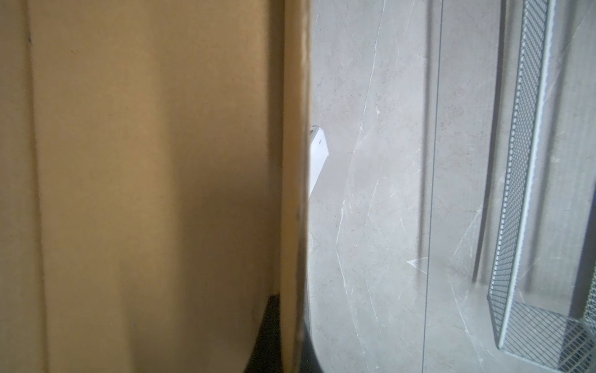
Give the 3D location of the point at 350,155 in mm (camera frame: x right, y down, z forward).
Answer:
(125, -55, 393)

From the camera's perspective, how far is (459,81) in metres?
0.293

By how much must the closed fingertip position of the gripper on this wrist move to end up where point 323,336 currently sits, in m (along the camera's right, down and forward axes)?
(0.098, 0.297, 0.424)

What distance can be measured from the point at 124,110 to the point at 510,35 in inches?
16.40

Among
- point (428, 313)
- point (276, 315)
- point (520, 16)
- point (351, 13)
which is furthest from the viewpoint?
point (428, 313)

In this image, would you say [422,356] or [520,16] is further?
[422,356]

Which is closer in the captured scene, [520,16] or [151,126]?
[151,126]

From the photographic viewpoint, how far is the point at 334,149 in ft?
1.336

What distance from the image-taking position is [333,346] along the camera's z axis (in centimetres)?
51.0

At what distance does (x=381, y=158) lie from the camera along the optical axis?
367 mm

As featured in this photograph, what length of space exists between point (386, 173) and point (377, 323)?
297 mm

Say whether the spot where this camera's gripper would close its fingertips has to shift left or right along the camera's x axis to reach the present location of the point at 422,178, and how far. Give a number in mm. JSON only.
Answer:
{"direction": "right", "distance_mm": 226}

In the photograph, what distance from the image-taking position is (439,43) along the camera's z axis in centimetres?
29.6

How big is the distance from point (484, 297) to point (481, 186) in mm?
167

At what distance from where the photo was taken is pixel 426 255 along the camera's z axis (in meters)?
0.360

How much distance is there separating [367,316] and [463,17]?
1.644ft

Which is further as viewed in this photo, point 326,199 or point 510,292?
point 326,199

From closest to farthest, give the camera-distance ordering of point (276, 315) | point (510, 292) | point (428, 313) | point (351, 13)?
point (276, 315)
point (510, 292)
point (351, 13)
point (428, 313)

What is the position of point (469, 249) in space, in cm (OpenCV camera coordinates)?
(29.1, 9.2, 32.7)

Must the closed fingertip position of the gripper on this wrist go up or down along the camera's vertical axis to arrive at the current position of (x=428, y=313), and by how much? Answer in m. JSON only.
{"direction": "down", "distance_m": 0.164}

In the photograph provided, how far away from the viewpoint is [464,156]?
0.307 meters

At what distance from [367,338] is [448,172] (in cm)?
36.4

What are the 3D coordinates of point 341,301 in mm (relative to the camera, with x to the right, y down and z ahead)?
(128, 241, 471)

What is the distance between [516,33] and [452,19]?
0.237 ft

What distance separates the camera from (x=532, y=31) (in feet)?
0.801

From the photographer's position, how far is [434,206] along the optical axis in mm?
340

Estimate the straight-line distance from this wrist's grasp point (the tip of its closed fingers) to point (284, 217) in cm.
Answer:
4.3
